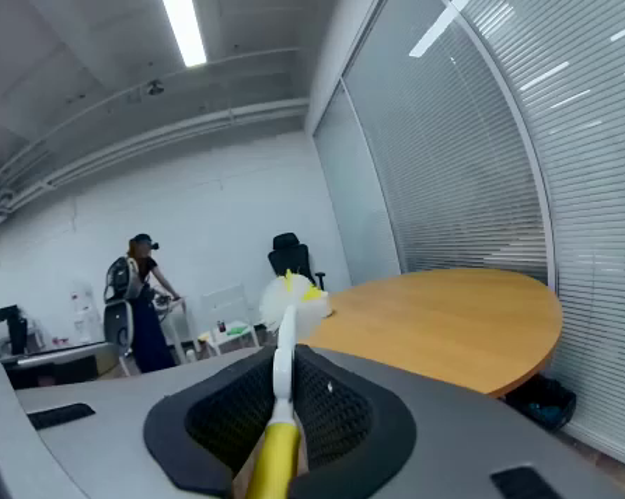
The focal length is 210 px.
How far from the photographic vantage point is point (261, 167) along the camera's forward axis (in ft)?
8.968

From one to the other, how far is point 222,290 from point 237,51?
9.388ft

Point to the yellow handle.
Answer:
(265,491)

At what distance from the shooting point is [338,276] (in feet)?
9.565

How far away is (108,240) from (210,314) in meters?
2.283

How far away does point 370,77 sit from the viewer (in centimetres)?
128.1

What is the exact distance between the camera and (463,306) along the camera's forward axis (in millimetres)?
647

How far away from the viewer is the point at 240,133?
2683 millimetres

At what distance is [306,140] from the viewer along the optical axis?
286.9 centimetres

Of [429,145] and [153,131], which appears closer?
[429,145]

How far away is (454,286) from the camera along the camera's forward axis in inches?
32.60

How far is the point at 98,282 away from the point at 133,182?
1.537 meters

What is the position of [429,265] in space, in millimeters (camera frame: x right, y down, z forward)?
(791, 110, 1368)

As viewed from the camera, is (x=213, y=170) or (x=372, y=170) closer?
(x=372, y=170)

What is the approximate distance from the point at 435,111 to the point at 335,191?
5.198ft

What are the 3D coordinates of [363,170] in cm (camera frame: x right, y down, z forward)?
(45.9, -69.1, 179.8)

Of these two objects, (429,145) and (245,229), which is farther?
(245,229)

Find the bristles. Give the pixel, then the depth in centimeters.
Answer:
(290, 299), 15.8 centimeters

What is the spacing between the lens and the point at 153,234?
2373 millimetres
